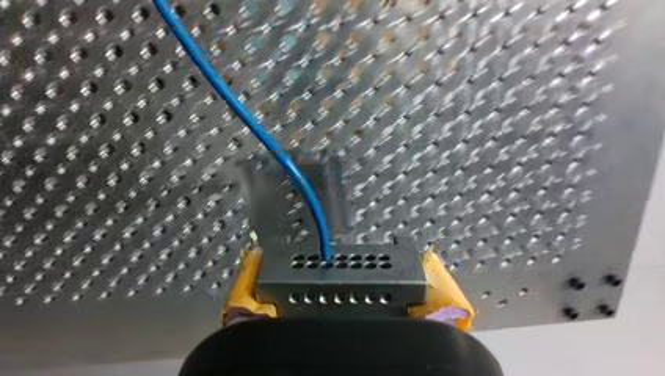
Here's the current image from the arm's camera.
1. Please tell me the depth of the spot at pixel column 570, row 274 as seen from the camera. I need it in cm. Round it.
38 cm
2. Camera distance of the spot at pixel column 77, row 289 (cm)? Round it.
34 cm
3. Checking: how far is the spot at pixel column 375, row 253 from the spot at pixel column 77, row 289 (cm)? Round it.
29 cm
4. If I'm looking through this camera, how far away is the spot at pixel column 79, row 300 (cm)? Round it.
35 cm
